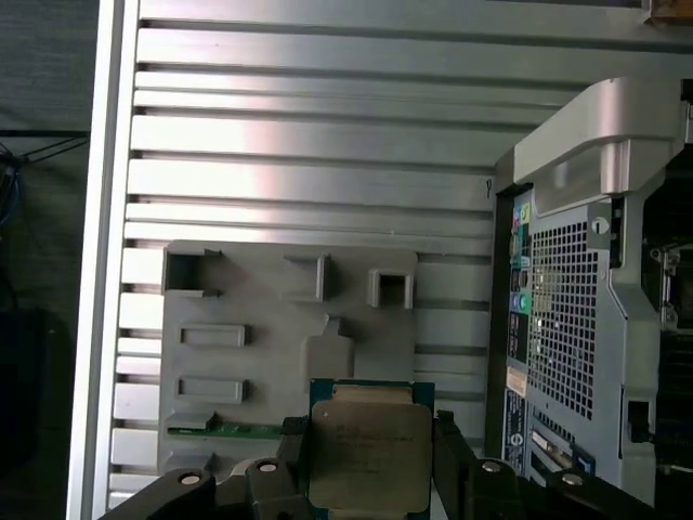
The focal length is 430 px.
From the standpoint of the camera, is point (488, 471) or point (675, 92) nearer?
point (488, 471)

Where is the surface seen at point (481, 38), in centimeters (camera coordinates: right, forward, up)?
(12.4, 38.4, 20.4)

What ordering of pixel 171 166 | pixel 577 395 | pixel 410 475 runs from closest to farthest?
pixel 410 475 < pixel 577 395 < pixel 171 166

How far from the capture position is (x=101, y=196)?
0.382 metres

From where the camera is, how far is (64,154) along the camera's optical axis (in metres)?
1.261

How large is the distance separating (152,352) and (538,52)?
439mm

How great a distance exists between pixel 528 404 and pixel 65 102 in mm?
1486

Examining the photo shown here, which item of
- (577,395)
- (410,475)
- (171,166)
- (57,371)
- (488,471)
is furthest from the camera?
(57,371)

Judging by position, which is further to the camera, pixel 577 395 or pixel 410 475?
pixel 577 395

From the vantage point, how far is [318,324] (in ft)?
1.218

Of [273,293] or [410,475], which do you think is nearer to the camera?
[410,475]

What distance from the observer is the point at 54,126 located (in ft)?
4.174

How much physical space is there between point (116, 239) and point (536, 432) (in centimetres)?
38.6

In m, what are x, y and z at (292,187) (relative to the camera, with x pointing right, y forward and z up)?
(-0.045, 0.382, 0.068)

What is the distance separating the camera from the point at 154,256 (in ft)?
1.251

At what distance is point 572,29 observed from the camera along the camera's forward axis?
38.3 centimetres

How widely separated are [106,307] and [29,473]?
1.228 m

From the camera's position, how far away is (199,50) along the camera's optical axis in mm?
386

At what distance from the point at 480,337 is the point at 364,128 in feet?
0.693

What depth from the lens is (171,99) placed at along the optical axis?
38.5 cm

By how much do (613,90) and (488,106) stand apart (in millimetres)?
179

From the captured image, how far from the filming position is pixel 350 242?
1.244 ft

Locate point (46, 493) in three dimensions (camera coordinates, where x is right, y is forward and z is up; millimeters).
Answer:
(-858, 1223, -659)
